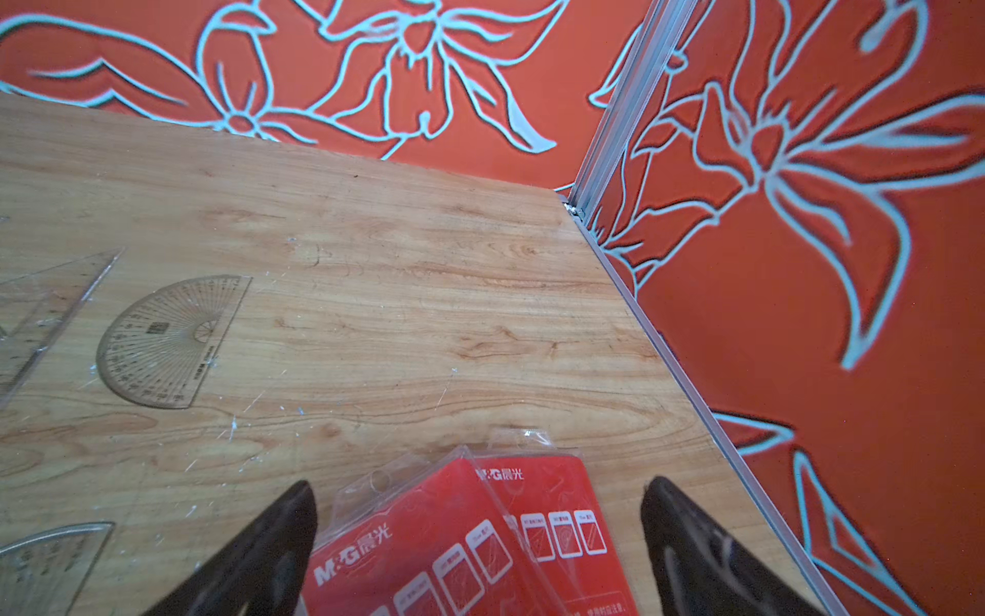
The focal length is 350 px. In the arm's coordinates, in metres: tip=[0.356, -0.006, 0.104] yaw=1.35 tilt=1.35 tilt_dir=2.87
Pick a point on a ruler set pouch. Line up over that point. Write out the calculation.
Ruler set pouch: pixel (418, 548)
Spot straight below the gripper: (440, 576)
Error right in the image ~ -0.010 m
Error up in the image ~ 0.008 m
Image right, in the arm's axes = (cos(yaw), sin(yaw)) = (cos(1.35), sin(1.35)) = (0.219, 0.976)
Image up, in the arm's axes = (-sin(yaw), cos(yaw)) = (-0.976, 0.219)
Move = error right * image right + error up * image up = -0.010 * (0.219, 0.976) + 0.008 * (-0.976, 0.219) = (-0.010, -0.008) m
New position = tip + move = (0.356, -0.006) + (-0.010, -0.008) = (0.346, -0.014) m
Length of the move = sqrt((-0.010)**2 + (-0.008)**2) = 0.013 m
Lined up before the move (within 0.02 m)? 0.013 < 0.02, so yes
